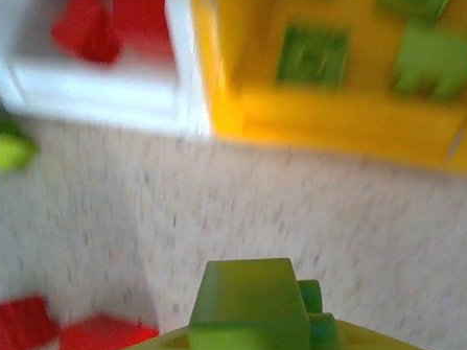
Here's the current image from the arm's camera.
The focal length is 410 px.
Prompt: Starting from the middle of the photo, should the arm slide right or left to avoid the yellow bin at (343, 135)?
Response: left

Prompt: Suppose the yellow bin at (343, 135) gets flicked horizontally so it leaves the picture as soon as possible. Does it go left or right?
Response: right

